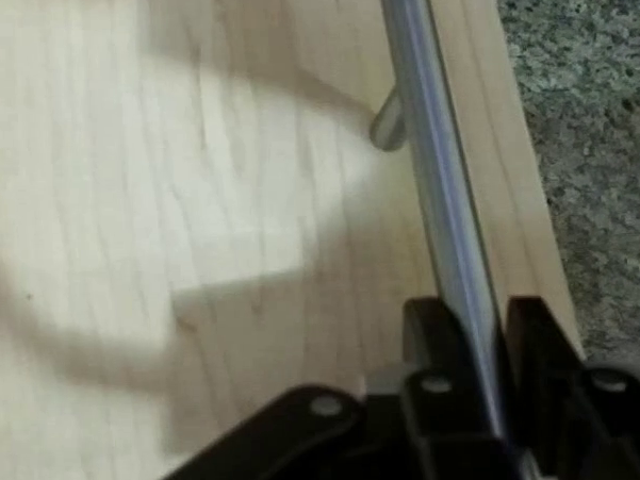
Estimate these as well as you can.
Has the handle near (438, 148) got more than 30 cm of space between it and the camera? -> no
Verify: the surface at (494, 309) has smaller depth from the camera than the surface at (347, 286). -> yes
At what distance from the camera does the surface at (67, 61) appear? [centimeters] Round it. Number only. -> 19
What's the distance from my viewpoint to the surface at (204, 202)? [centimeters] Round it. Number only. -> 19
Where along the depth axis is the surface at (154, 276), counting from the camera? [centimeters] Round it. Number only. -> 18
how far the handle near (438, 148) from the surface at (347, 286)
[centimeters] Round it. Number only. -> 4
